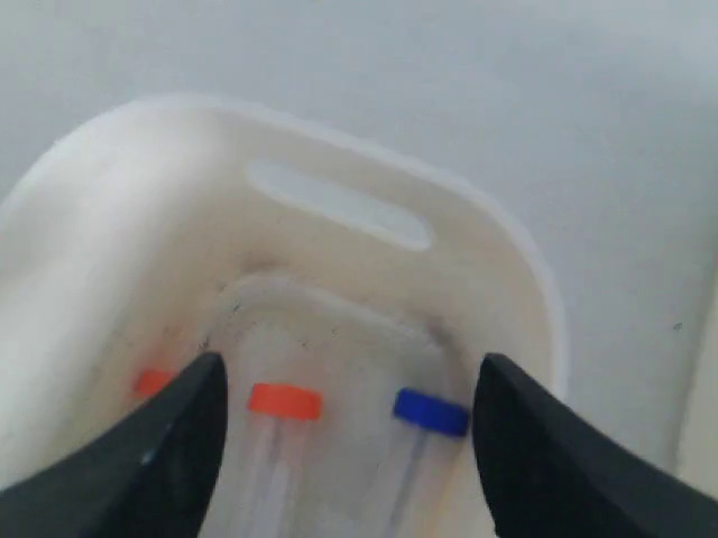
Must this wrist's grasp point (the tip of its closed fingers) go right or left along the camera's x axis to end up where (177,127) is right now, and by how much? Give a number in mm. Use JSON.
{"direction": "left", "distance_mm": 60}

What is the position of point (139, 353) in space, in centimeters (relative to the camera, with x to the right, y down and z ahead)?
(-10.9, 5.4, 27.8)

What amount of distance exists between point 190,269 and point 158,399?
0.195 meters

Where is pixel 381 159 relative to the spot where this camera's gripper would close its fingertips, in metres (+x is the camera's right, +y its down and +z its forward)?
(0.008, -0.059, 0.052)

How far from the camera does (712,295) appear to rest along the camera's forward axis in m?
0.287

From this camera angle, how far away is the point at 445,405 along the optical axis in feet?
0.869

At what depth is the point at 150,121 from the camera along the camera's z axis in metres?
0.185

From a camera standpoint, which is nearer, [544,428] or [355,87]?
[544,428]

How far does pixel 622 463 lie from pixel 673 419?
0.228 m

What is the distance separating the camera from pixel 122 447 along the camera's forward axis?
3.09 inches

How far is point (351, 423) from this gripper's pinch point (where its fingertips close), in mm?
177

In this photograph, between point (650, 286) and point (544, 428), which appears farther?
point (650, 286)

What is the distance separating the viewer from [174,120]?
0.186 meters

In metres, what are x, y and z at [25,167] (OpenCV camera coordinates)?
(-0.207, -0.049, 0.348)

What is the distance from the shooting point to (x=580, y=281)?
0.294m

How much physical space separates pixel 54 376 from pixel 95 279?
0.144ft

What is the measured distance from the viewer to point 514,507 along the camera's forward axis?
97 mm

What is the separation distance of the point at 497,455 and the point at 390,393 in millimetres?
189

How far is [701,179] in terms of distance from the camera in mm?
307

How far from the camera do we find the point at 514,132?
32.5 centimetres

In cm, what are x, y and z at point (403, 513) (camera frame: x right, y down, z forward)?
(2.2, 13.0, 26.9)

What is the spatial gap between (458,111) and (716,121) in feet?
0.476

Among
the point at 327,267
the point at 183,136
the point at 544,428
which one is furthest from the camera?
the point at 327,267

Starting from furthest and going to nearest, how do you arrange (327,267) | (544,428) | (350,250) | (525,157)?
(525,157)
(327,267)
(350,250)
(544,428)

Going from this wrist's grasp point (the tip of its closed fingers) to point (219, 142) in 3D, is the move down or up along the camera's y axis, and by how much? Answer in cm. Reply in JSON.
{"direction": "up", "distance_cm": 6.8}

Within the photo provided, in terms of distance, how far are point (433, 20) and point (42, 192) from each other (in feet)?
0.860

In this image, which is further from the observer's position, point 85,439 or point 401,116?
point 401,116
